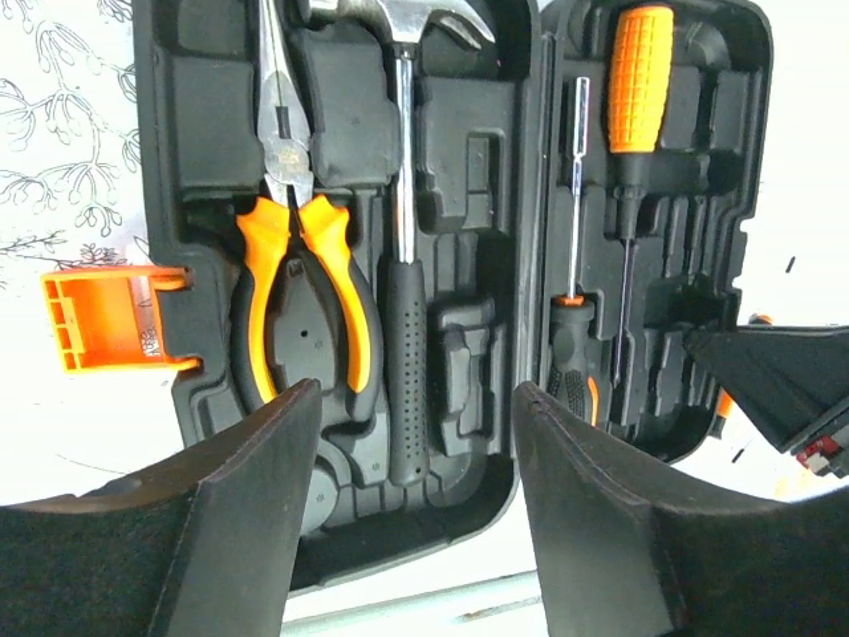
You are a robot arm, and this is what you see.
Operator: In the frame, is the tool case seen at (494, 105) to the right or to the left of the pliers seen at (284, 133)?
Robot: Right
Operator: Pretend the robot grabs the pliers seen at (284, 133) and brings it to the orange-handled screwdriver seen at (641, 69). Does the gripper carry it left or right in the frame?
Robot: Right
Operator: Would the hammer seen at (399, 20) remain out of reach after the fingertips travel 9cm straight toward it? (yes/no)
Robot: Yes
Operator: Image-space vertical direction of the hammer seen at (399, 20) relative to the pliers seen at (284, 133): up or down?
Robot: Up
